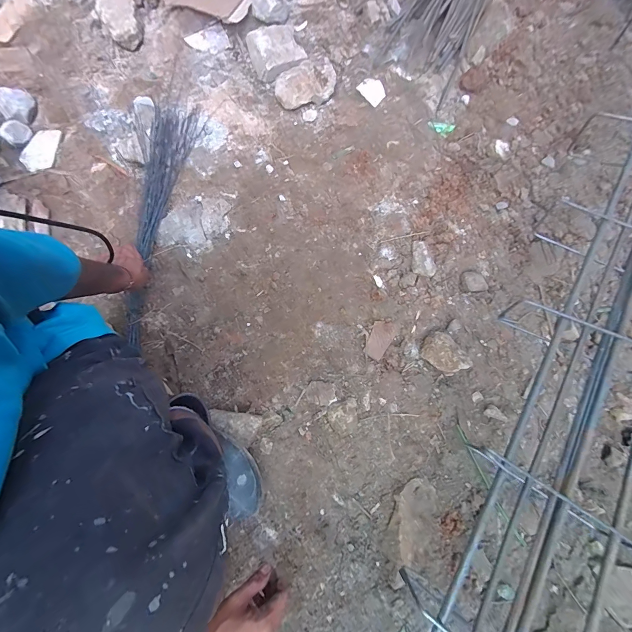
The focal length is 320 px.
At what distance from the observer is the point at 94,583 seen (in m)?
0.139

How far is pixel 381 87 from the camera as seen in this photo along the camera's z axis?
79.9 cm

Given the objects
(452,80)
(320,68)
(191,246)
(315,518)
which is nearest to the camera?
(315,518)

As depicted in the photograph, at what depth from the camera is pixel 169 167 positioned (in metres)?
0.699

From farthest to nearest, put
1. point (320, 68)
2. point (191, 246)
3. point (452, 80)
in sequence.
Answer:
1. point (452, 80)
2. point (320, 68)
3. point (191, 246)

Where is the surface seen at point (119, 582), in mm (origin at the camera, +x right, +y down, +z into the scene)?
(-86, 117, 143)

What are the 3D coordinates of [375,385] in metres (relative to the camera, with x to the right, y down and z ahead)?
(0.113, 0.132, 0.618)

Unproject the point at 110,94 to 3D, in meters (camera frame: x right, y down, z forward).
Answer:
(-0.480, -0.517, 0.758)

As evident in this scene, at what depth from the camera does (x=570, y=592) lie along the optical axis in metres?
0.547

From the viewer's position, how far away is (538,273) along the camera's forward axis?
711mm

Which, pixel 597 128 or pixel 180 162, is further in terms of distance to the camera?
pixel 597 128

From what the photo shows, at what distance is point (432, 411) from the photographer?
62.1cm

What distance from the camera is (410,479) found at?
58.0 cm

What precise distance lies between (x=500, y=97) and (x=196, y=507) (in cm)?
105.6

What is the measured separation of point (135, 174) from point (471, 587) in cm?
101.1

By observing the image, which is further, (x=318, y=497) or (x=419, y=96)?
(x=419, y=96)

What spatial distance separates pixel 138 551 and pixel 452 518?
1.924ft

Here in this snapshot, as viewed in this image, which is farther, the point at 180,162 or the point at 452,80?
the point at 452,80

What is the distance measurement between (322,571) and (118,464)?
1.731 ft

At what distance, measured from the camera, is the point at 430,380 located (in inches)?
24.92

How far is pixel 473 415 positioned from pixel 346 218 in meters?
0.473

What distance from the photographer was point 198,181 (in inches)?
27.83

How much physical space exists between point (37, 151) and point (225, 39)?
513 millimetres
